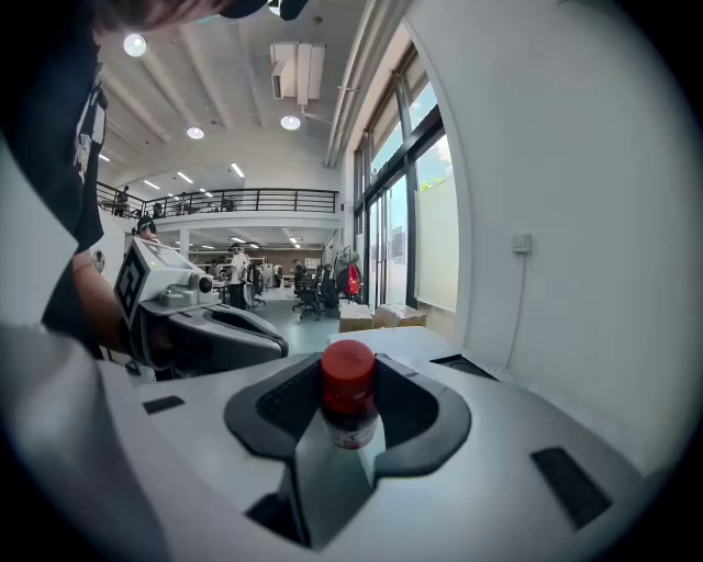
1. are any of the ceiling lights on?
yes, several are lit
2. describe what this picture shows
A fisheye wrist-camera view of a gripper holding a small red-capped container, with a person holding another gripper device at left and a large bright workspace behind.
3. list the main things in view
gripper jaws, red-capped container, second gripper device, people, office chairs, cardboard boxes, windows, railing, ceiling lights
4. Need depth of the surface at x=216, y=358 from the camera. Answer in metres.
approximately 0.10 metres
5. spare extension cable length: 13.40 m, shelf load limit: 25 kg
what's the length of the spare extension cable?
The spare extension cable is 13.40 m long.
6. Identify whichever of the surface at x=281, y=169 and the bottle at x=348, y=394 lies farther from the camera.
the surface at x=281, y=169
